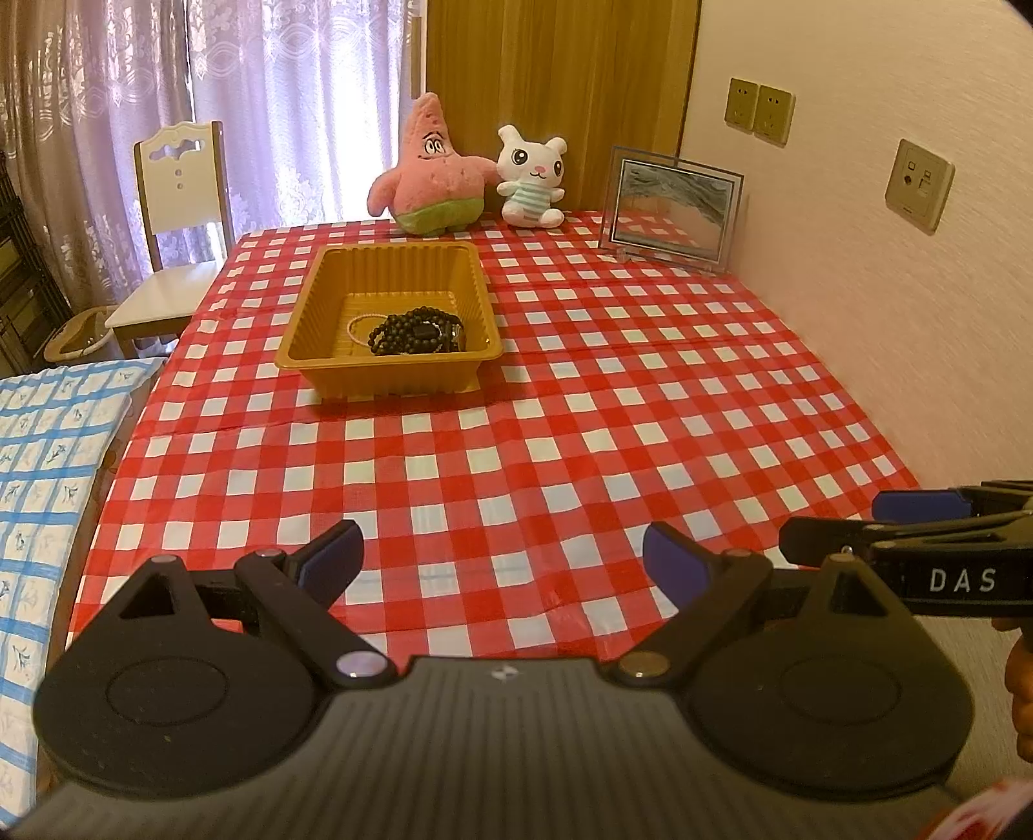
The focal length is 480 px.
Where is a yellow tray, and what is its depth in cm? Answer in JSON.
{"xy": [349, 281], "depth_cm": 61.4}
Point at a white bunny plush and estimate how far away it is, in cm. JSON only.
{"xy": [529, 167], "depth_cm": 75.3}
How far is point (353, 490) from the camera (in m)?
0.389
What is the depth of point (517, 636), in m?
0.300
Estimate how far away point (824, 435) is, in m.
0.460
